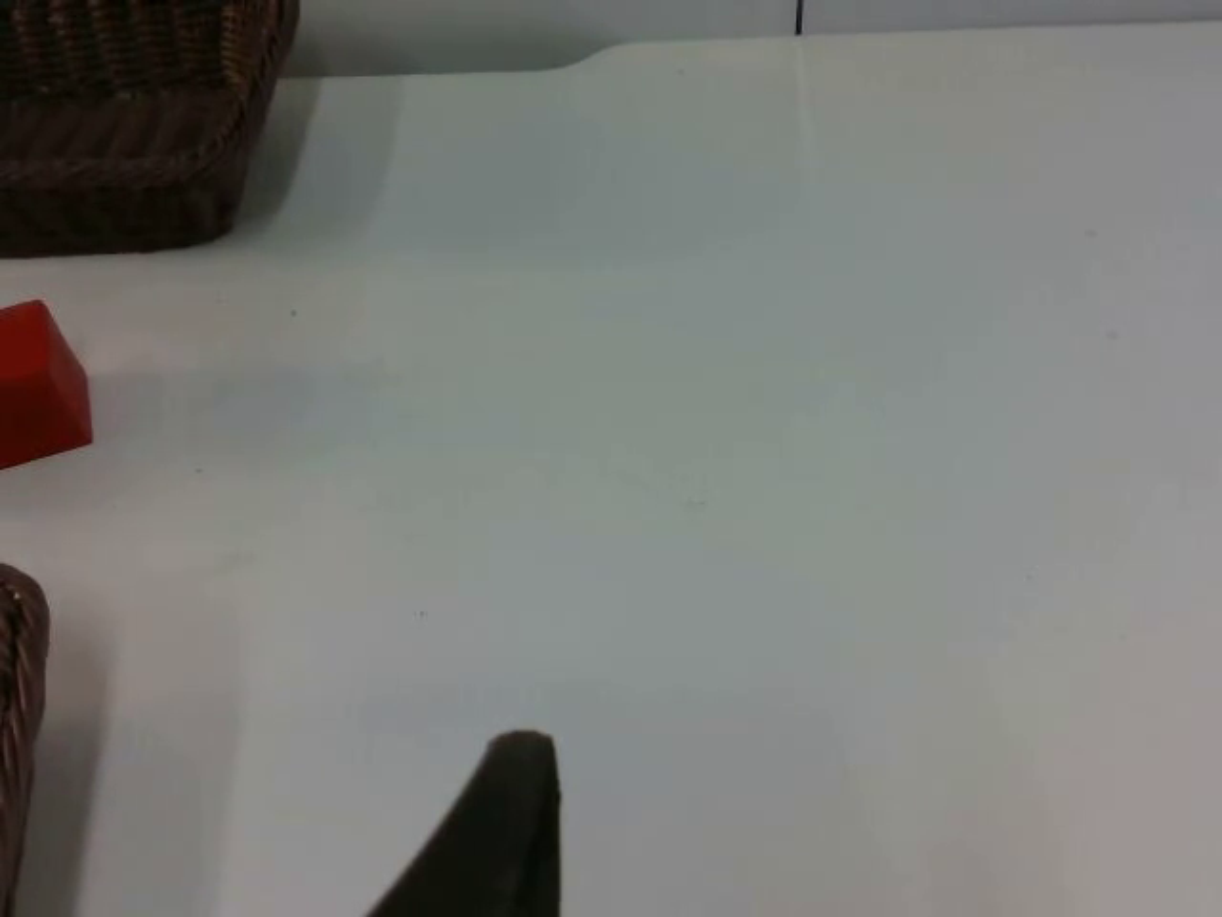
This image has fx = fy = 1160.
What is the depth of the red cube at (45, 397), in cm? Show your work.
Actual size ≈ 6.7 cm
Endpoints: (45, 304), (45, 455)
Apparent size = 455 - 304 = 151 px
Depth = focal length * actual size / apparent size = 1160 * 6.7 / 151 = 51.5 cm
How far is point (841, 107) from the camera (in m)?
0.677
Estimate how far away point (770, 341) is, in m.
0.557
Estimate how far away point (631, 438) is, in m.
0.521
